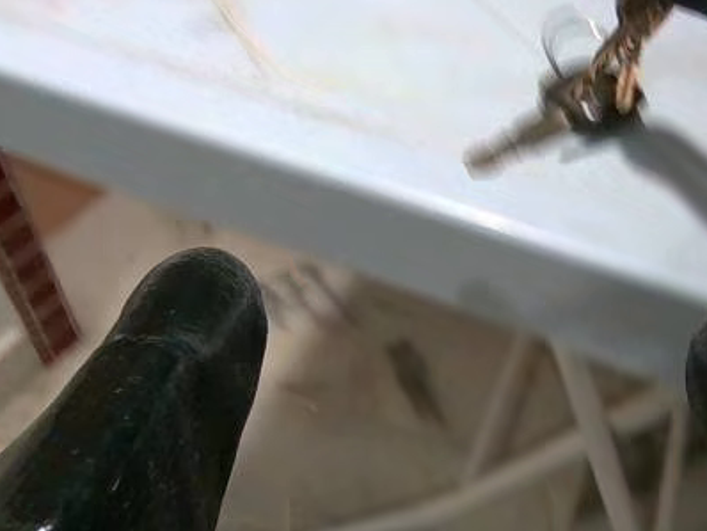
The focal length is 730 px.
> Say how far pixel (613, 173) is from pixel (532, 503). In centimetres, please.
75
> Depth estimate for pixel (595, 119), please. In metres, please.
0.25
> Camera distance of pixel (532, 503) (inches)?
36
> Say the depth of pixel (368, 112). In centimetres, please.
27
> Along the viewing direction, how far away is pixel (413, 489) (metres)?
0.92
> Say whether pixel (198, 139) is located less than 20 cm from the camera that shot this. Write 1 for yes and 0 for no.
0
